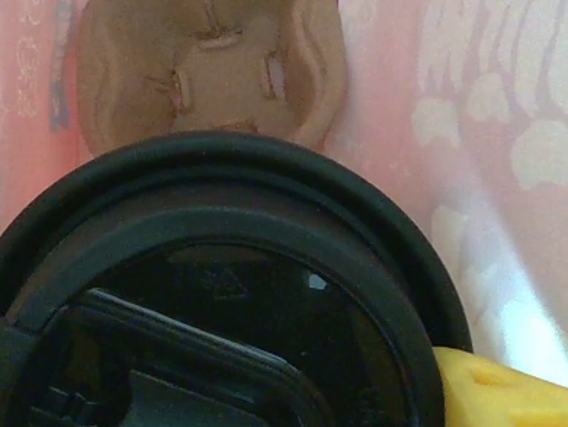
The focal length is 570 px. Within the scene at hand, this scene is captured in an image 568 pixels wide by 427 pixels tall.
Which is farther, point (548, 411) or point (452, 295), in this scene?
point (452, 295)

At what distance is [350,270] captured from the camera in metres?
0.080

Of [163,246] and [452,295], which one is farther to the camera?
[452,295]

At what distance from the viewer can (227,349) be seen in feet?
0.265

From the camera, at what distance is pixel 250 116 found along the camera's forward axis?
0.664 ft

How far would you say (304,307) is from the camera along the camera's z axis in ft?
0.270

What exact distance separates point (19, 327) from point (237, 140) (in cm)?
4.1

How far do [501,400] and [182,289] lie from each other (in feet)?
0.147

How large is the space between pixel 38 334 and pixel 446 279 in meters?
0.065

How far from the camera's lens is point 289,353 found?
0.275ft

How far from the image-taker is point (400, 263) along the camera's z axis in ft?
0.322

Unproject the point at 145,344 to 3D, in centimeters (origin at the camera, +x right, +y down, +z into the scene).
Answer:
(-1.9, 1.8, 7.9)

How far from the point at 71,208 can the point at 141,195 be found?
12mm

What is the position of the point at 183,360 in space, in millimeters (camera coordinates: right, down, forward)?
(-14, 21, 80)

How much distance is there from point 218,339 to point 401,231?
0.035 m

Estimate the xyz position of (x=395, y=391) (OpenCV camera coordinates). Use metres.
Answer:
(0.016, 0.025, 0.084)

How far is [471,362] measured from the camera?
90mm

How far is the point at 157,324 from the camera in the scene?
0.079 metres

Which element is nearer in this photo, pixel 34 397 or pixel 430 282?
pixel 34 397

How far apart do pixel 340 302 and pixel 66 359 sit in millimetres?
39

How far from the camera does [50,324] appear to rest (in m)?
0.075
